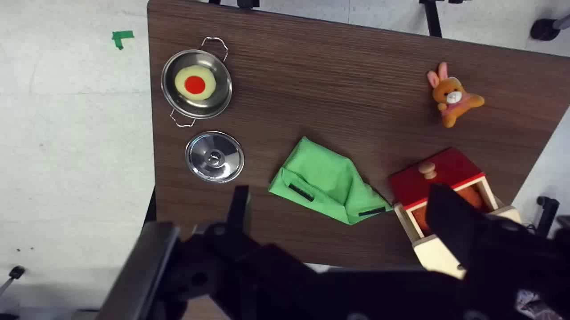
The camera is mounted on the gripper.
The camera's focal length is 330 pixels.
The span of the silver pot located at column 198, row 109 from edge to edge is 9.8 cm.
